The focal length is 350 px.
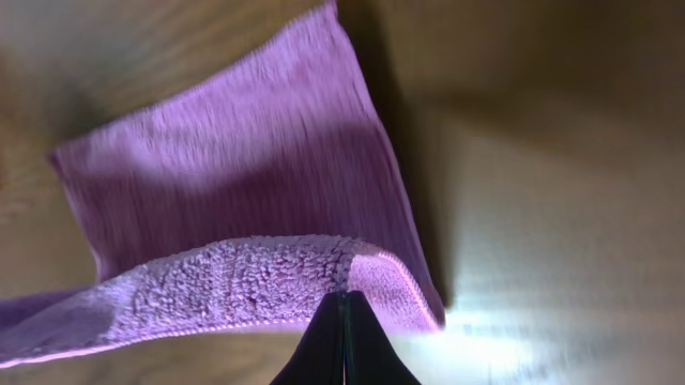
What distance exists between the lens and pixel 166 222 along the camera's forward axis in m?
0.258

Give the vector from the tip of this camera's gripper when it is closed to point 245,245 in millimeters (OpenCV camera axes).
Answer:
(-41, -11, 57)

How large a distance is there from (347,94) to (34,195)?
1.239 ft

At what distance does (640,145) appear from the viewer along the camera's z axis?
129mm

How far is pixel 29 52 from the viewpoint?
320mm

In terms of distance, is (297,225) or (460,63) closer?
(460,63)

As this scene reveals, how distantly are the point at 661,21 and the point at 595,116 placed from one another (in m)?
0.035

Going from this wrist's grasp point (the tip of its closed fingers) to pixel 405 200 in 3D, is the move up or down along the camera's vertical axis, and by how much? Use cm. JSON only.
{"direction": "up", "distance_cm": 3.0}

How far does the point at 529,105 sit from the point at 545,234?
56 mm

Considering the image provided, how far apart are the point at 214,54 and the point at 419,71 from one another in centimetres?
13.2

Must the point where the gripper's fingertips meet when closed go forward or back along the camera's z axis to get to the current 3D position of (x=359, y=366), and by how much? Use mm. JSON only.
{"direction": "back", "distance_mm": 34}

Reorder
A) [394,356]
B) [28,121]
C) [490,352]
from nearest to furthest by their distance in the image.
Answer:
[394,356], [490,352], [28,121]

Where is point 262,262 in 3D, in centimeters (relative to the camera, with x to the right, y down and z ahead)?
(-3.1, 2.9, 14.2)

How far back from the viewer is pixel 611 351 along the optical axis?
144 mm

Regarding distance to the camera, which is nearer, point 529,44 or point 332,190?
point 529,44

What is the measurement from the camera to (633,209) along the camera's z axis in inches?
5.25

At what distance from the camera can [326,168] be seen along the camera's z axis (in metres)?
0.190

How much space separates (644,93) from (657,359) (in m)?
0.105

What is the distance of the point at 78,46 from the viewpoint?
284mm

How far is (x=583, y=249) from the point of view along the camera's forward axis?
0.469ft

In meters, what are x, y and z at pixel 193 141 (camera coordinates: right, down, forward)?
(-0.097, -0.033, 0.229)

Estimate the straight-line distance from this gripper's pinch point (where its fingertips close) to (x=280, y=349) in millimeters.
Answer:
160

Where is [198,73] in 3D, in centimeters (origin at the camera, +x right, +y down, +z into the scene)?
(-9.2, -7.7, 22.6)

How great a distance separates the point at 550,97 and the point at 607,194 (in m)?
0.044

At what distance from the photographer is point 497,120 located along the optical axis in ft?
0.493

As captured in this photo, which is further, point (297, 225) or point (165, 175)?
point (165, 175)

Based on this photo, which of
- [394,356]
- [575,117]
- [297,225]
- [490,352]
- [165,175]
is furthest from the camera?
[165,175]
